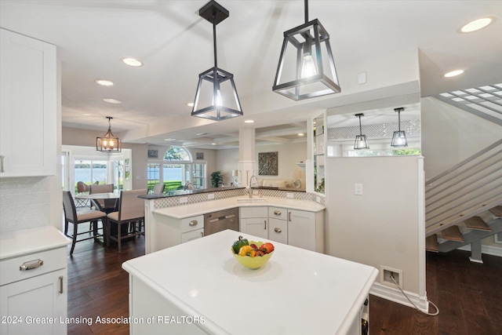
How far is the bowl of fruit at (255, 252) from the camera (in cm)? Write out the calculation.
Endpoints: (231, 246), (271, 255)
True span ~ 21.7 cm
Apparent span = sqrt((271 - 231)**2 + (255 - 246)**2) = 41 px
Focal length ~ 220 px
Distance = focal length * true span / apparent span = 220 * 21.7 / 41 = 116.4 cm
